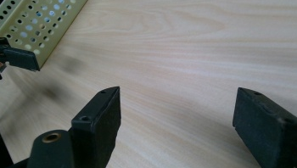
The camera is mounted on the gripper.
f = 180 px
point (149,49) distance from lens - 20.5 centimeters
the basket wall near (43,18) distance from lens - 34.2 centimeters
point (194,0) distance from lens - 19.7 centimeters
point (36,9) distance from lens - 33.2 centimeters
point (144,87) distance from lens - 18.4 centimeters
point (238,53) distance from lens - 14.1 centimeters
